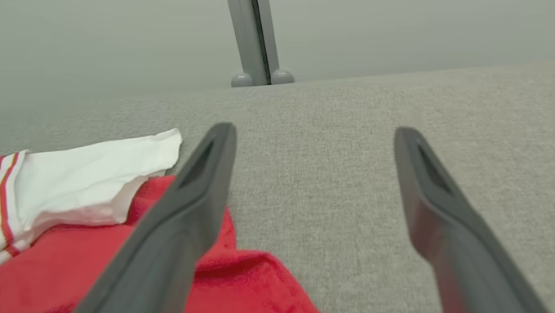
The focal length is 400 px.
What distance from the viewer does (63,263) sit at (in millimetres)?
192

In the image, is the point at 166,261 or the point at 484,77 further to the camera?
the point at 484,77

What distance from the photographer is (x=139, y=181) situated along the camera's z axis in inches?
9.29

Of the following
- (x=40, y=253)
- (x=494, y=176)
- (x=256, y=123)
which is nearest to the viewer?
(x=40, y=253)

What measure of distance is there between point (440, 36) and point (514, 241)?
491 mm

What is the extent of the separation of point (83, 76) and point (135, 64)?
0.102 m

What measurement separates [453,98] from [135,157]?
0.254 metres

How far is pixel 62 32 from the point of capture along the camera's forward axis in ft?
2.216

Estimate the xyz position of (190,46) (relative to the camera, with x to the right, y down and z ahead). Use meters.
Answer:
(-0.145, -0.184, 0.666)

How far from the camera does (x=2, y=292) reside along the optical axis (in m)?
0.179

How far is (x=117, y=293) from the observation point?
0.221 ft

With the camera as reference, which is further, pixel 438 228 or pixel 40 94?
pixel 40 94

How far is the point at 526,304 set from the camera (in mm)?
62

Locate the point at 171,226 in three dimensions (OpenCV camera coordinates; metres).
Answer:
(-0.020, 0.013, 0.079)

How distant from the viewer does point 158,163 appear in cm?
28.9

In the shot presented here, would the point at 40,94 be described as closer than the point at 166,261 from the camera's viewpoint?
No

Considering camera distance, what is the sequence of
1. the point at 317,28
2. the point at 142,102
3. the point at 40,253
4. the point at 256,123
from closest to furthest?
the point at 40,253, the point at 256,123, the point at 142,102, the point at 317,28

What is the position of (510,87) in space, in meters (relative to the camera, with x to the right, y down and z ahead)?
(0.202, -0.060, 0.324)

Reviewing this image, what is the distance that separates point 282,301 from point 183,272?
11.5 cm

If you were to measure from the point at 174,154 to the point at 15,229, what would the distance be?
0.363 ft

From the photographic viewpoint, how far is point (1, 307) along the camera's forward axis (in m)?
0.175

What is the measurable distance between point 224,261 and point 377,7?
0.520 metres

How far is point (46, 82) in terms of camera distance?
73.9 centimetres
